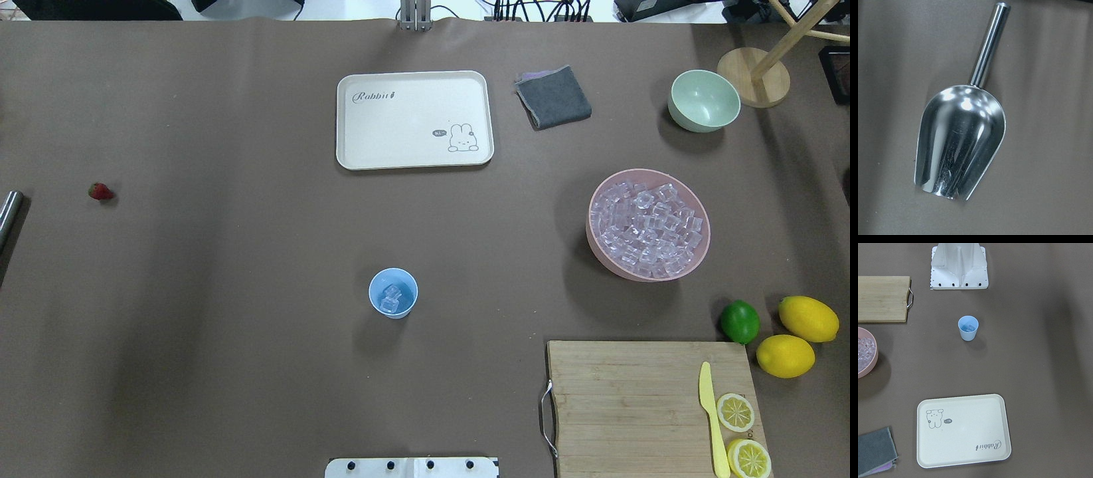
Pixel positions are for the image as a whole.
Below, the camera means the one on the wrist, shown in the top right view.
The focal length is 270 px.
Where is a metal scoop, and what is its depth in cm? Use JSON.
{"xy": [960, 147], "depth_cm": 31.9}
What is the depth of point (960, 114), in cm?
30.7
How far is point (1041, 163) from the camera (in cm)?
35.3
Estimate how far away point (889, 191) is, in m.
0.349
